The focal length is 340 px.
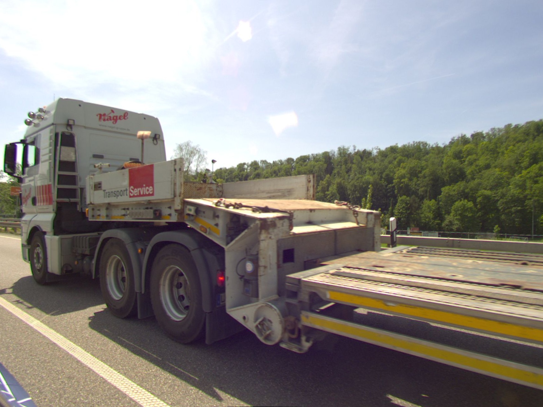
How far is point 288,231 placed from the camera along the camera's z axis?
263cm

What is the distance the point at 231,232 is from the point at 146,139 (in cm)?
311

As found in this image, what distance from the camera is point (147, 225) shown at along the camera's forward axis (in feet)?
21.2

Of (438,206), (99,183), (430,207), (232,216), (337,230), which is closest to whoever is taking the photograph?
(337,230)

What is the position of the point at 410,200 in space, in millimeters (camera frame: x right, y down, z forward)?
(1744, -38, 4277)

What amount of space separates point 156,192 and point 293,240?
296 cm

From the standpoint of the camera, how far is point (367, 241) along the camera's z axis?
2416mm

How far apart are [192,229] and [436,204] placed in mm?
2918

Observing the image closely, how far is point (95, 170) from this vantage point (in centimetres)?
533

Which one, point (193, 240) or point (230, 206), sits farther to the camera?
point (193, 240)

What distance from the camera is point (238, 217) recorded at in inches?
121

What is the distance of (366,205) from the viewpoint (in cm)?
254

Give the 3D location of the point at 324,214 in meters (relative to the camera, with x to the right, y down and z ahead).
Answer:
(0.38, 0.08, 2.45)

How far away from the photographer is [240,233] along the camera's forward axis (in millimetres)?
4062

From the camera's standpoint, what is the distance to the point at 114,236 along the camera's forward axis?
568 cm

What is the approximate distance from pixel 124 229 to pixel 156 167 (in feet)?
4.02

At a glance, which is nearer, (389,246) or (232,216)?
(389,246)

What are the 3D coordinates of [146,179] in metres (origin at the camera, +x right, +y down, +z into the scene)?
(-2.26, -0.41, 6.08)

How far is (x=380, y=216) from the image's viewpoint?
2212 millimetres

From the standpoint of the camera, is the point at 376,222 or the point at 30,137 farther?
the point at 30,137

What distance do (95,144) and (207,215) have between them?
3046 mm

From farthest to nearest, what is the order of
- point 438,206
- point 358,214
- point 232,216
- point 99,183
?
point 99,183 → point 438,206 → point 232,216 → point 358,214

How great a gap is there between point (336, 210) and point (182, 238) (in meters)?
4.02
